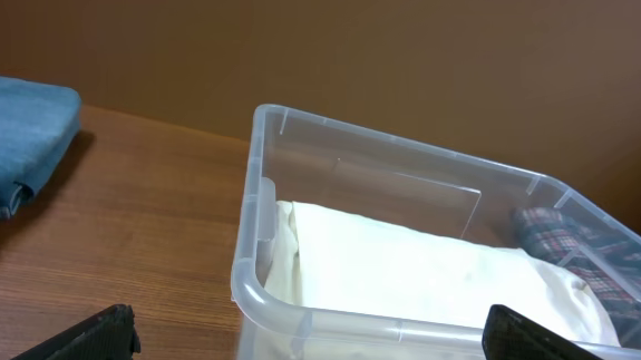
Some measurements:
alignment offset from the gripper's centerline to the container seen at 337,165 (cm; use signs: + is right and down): (2.6, 7.7)
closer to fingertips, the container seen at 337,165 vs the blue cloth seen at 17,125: container
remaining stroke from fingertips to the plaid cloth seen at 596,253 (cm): 24.6
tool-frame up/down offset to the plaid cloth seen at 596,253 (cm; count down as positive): 15.2
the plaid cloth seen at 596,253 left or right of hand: right
